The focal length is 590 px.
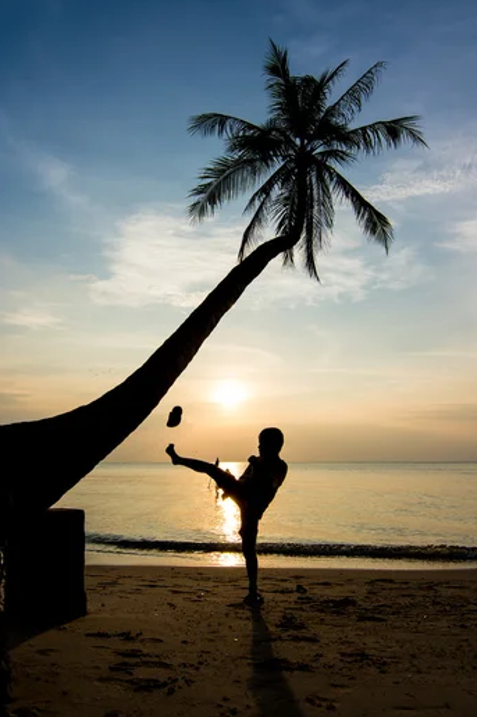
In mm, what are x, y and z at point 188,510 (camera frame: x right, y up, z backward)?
(-2631, -7955, -31123)

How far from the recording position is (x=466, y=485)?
2236 inches

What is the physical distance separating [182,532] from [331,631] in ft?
51.5

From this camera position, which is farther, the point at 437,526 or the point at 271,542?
the point at 437,526

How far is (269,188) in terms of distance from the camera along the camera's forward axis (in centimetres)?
1438

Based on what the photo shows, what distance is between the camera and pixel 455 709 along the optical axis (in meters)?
4.41

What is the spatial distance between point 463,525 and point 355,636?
20.7 metres

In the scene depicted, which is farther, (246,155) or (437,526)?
(437,526)

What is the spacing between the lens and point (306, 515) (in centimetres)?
2802

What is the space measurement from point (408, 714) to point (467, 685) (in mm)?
954

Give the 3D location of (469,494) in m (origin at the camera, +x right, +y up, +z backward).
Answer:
(16.75, -9.89, -43.29)

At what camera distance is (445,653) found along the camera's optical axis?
5881 millimetres

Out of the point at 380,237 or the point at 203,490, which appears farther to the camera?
the point at 203,490

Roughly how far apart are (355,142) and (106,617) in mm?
11258

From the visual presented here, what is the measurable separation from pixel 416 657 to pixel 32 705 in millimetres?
3543

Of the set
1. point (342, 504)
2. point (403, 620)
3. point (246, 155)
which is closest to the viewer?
point (403, 620)

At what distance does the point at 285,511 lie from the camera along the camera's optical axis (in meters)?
30.0

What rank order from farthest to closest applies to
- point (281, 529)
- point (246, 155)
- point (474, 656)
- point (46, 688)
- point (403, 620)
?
point (281, 529) → point (246, 155) → point (403, 620) → point (474, 656) → point (46, 688)

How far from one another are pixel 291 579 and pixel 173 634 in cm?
493

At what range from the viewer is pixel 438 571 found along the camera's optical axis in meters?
13.0

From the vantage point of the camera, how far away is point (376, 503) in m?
35.6

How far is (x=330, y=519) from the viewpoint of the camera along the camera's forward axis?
2647 cm

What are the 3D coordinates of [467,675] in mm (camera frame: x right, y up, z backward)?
(1998, -2761, -5201)
